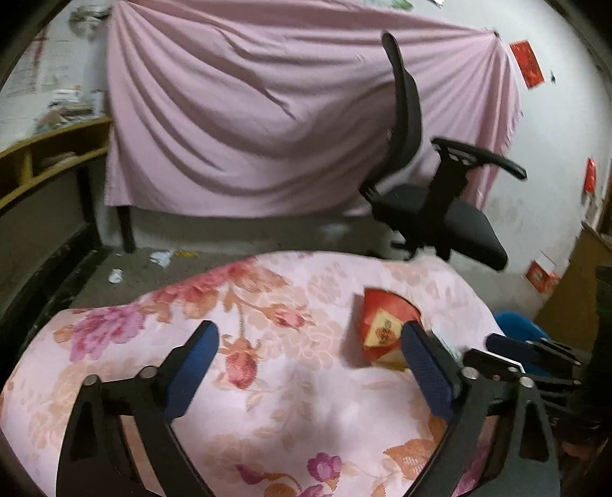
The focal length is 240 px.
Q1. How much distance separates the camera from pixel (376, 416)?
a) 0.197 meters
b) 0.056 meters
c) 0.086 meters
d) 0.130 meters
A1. d

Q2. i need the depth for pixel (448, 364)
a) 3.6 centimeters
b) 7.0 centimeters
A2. b

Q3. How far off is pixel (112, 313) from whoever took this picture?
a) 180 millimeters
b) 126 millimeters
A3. a

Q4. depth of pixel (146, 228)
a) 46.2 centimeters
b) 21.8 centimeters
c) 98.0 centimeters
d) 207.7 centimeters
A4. c

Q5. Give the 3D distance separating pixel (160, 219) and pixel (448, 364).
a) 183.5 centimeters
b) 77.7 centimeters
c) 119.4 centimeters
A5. c

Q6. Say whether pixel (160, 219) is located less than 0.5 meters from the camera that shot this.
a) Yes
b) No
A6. b

